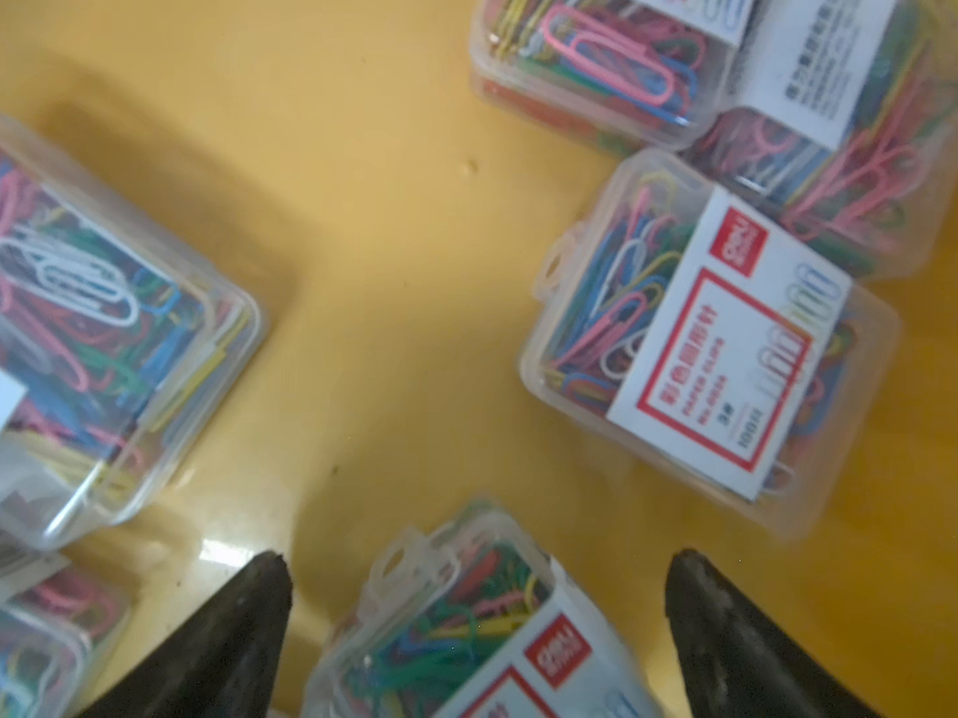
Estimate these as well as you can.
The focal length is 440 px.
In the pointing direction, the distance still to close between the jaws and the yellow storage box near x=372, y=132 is 4.7 cm.
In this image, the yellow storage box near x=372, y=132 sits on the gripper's left.
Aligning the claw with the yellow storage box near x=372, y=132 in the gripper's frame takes 2.5 cm to the left and 7.9 cm up.
